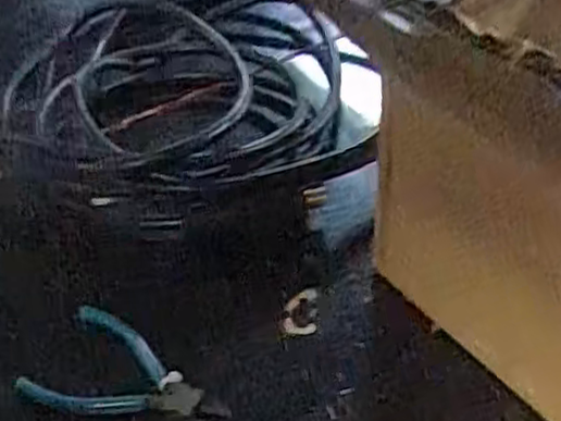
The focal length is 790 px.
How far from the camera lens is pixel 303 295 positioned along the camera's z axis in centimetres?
49.7

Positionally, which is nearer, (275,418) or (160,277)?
(275,418)

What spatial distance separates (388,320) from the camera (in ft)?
1.562

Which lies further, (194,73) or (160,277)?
(194,73)

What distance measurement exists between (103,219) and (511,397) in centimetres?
29.7

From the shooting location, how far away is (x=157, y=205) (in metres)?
0.542

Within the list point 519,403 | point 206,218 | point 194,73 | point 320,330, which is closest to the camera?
point 519,403

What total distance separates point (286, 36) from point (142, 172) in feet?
0.858

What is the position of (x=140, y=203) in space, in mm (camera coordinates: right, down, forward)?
(-96, -4, 544)

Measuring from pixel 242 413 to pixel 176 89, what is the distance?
0.322m

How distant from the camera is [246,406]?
0.434 m

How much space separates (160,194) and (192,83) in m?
0.150

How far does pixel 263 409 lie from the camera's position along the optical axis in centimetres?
43.3

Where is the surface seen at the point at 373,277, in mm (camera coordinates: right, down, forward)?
(59, 44, 508)

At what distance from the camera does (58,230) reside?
22.33 inches

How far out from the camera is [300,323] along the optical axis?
48.6 centimetres

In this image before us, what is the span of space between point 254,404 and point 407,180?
149 mm

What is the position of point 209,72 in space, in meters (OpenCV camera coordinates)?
(-0.057, -0.108, 0.641)

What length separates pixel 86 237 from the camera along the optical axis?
56.6 centimetres

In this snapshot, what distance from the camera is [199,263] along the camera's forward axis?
568mm

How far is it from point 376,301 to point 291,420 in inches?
3.86

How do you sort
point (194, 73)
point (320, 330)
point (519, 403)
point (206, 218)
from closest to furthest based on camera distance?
point (519, 403) < point (320, 330) < point (206, 218) < point (194, 73)
